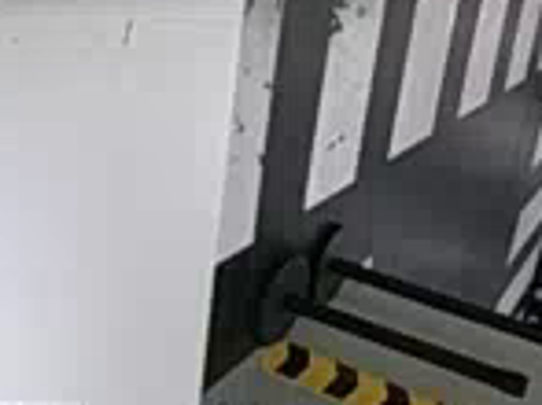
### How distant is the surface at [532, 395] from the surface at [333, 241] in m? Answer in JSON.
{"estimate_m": 0.92}

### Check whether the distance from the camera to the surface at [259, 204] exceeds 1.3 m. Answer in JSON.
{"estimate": true}

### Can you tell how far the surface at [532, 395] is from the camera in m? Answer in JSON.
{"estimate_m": 2.76}

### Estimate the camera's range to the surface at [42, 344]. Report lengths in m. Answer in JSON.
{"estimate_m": 0.57}

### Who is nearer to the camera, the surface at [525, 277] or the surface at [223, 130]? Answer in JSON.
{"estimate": "surface at [223, 130]"}

